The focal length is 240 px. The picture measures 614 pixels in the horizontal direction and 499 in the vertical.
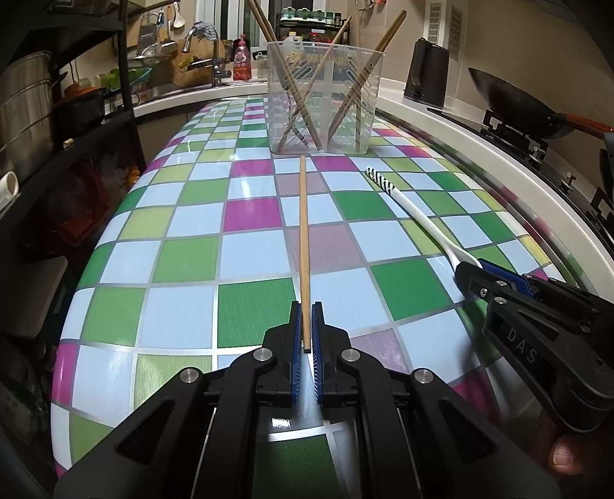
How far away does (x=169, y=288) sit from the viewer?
0.442 ft

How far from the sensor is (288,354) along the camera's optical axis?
80 millimetres

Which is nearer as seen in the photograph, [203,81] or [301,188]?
[301,188]

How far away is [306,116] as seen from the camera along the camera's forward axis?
269mm

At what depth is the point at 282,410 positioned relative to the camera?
9.1 cm

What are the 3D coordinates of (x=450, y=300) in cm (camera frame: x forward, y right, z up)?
(13.9, 9.9, -3.5)

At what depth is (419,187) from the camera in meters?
0.250

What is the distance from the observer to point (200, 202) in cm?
20.6

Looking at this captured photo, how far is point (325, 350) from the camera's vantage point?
3.24 inches

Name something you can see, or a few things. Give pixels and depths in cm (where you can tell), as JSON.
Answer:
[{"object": "wooden chopstick", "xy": [303, 238], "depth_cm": 17.6}, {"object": "checkered tabletop", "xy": [184, 215], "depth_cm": 19.1}, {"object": "clear plastic holder", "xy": [324, 99]}]

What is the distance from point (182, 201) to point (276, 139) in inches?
5.97

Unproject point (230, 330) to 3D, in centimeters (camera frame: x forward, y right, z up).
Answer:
(12.0, -4.3, -4.5)

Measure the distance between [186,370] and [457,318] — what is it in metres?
0.154

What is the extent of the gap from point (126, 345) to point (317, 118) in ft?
1.015

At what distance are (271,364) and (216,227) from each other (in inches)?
5.40

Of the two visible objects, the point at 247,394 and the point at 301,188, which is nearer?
the point at 247,394

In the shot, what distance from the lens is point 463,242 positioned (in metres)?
0.185

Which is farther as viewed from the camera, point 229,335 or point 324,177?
point 324,177
